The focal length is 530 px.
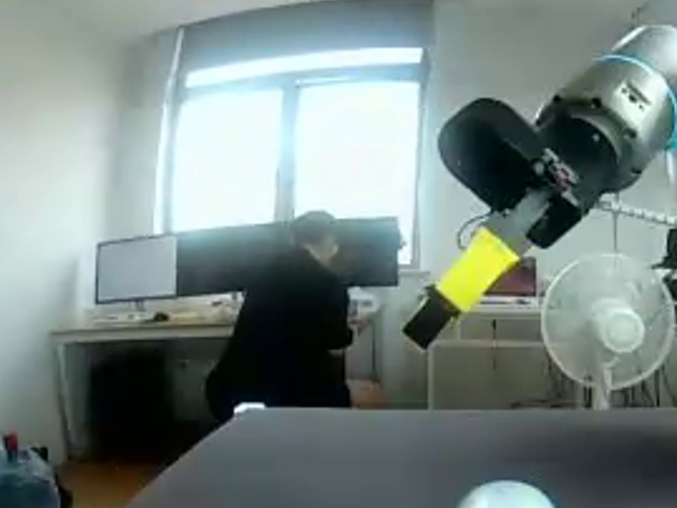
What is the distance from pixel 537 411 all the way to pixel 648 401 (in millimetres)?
1565

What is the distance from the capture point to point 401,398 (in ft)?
8.442

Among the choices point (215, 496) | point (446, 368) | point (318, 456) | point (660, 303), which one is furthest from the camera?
point (446, 368)

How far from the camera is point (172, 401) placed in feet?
9.933

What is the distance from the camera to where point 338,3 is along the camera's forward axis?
2940mm

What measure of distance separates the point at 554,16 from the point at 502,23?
0.986 ft

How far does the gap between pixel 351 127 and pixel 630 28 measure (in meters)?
1.676

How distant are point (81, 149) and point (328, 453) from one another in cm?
297.1

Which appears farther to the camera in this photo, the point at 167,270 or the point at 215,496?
the point at 167,270

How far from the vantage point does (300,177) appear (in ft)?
10.080

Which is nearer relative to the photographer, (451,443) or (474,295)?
(474,295)

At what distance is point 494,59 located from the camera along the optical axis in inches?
107.46

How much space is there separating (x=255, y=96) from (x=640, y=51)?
9.797ft

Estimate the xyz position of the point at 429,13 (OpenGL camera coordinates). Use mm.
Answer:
(402, 1398, -2811)

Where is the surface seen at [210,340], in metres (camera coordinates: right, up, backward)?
(-0.752, -0.455, -2.993)

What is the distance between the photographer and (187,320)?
2.404m

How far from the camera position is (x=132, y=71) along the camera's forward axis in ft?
10.681

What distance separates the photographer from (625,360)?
1.062 m

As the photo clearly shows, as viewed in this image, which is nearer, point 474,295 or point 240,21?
point 474,295

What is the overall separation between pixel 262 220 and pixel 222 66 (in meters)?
1.046

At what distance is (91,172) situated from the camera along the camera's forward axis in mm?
2973

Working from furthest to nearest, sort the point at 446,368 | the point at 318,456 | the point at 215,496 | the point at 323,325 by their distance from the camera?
the point at 446,368 → the point at 323,325 → the point at 318,456 → the point at 215,496

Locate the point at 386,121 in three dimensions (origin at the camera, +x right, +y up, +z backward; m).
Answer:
(0.230, 0.751, -2.952)
